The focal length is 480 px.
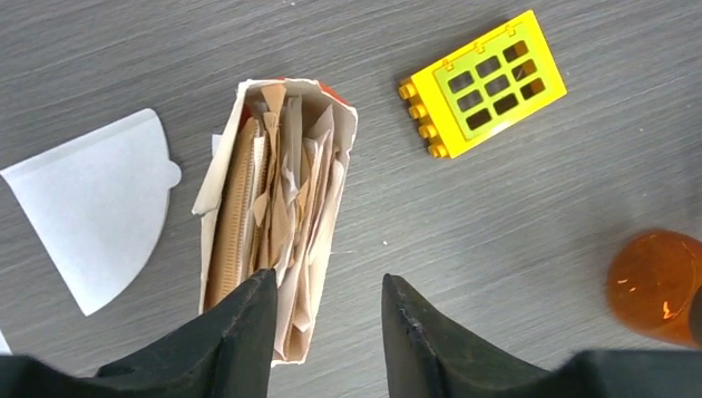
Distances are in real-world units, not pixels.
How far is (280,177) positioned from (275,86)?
42 millimetres

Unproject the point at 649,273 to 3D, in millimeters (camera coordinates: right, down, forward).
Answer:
(231, 58, 376)

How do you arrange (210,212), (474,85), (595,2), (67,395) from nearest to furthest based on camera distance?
(67,395) → (210,212) → (474,85) → (595,2)

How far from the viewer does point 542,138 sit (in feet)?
1.26

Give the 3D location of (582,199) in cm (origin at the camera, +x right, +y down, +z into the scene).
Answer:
(18.7, 0.0, 39.4)

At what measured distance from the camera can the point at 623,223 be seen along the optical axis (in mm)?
402

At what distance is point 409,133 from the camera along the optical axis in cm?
36.8

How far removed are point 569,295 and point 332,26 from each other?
11.32 inches

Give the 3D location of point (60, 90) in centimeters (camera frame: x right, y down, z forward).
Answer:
(-20.2, -7.5, 33.0)

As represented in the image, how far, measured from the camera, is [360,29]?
35.5 cm

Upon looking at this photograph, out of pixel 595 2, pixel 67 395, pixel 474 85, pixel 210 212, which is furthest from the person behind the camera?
pixel 595 2

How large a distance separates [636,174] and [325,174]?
0.29m

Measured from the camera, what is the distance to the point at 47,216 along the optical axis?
335 mm

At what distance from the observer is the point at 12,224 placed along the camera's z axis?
1.095ft

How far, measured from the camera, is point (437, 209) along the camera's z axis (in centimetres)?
37.8

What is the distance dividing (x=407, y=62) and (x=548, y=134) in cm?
12.6

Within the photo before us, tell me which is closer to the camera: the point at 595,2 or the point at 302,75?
the point at 302,75

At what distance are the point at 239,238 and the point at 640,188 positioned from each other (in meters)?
0.34

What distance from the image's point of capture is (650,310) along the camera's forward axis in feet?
1.21

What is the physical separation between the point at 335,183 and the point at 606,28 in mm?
278

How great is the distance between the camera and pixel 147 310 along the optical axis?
1.159 feet

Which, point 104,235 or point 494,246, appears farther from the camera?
point 494,246

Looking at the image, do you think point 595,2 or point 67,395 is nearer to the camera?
point 67,395
